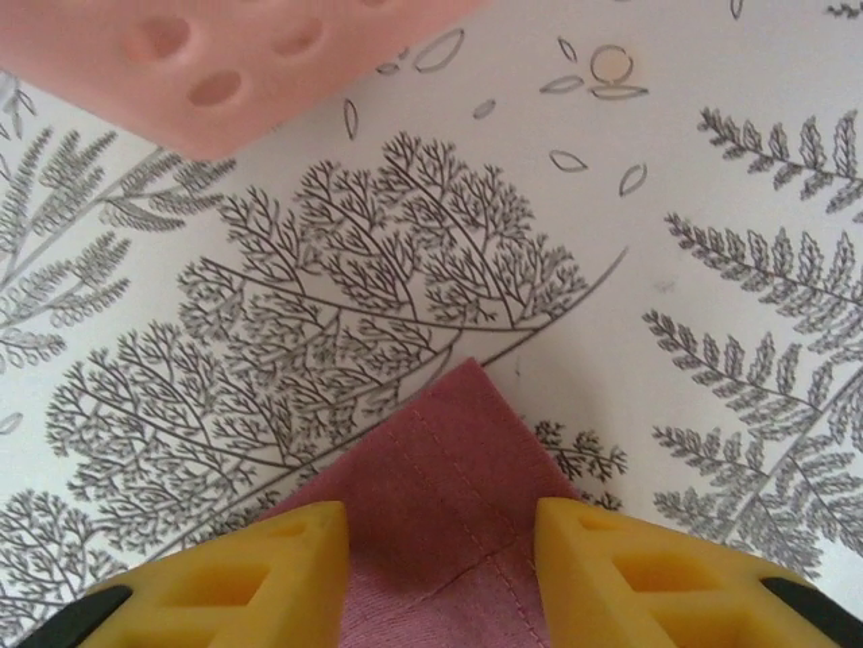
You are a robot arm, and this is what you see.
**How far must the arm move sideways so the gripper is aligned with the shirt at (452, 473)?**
Right: 0.2 cm.

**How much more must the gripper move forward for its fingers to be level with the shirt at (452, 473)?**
0.7 cm.

